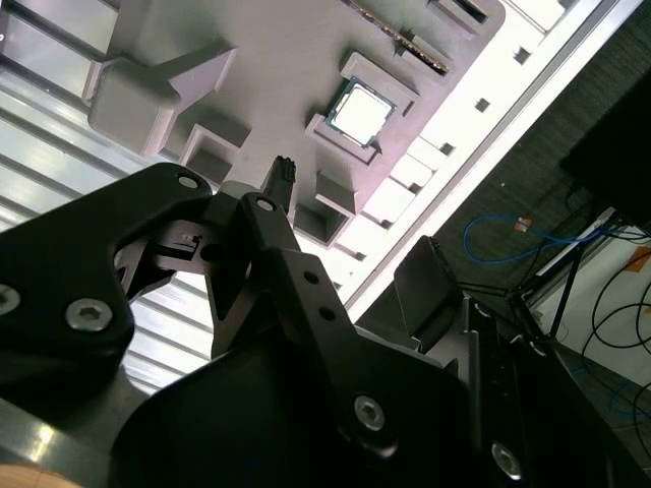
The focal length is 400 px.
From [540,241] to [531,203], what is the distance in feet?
0.496

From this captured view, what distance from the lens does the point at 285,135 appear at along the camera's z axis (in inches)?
11.93

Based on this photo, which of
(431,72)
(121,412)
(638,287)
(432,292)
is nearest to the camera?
(121,412)

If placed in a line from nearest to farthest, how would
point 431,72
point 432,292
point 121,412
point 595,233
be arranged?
point 121,412 < point 432,292 < point 431,72 < point 595,233

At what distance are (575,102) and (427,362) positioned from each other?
1280 mm

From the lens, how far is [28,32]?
0.276 metres

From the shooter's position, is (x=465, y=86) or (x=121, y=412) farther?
(x=465, y=86)

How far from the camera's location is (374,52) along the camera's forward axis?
10.70 inches

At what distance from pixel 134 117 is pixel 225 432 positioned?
14.1 cm

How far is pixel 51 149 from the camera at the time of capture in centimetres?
32.1

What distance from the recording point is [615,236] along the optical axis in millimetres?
1105

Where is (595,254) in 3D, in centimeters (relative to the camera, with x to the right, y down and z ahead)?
(81.7, 3.9, 120.1)

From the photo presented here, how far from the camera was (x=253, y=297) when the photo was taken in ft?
0.311

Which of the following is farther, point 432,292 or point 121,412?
point 432,292

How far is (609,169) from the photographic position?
41.32 inches

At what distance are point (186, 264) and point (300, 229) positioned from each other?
0.204 m

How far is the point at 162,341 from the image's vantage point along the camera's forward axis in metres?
0.428

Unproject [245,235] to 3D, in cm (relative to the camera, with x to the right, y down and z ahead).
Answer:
(-2.1, -0.2, 10.5)

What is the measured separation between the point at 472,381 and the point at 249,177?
26.7 cm

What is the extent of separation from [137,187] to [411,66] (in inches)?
9.22

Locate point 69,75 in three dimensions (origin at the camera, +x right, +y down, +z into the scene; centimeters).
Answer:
(-18.6, -12.2, 29.1)

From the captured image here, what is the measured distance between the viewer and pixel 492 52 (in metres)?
0.277

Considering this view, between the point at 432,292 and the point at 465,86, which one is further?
the point at 465,86
